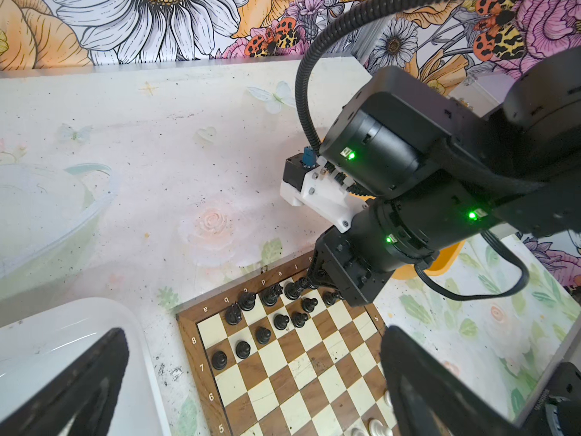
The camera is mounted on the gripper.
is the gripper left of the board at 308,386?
Yes
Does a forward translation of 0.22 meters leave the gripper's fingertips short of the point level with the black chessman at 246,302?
No
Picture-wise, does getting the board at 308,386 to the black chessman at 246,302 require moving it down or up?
Up
